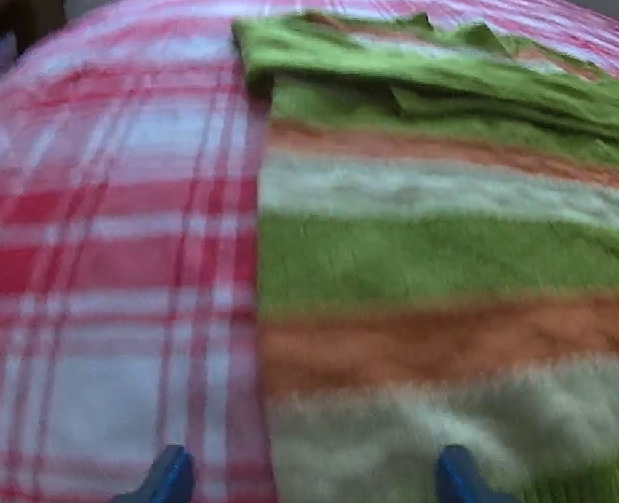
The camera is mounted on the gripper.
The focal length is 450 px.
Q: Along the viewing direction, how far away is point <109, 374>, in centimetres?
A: 13.9 cm, roughly.
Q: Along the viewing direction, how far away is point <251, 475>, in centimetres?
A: 12.0 cm, roughly.
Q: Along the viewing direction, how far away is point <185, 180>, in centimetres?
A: 20.5 cm, roughly.
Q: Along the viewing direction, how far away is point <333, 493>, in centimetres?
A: 11.3 cm, roughly.
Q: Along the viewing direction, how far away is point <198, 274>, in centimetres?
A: 16.7 cm, roughly.
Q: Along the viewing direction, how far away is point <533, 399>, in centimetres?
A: 12.9 cm, roughly.
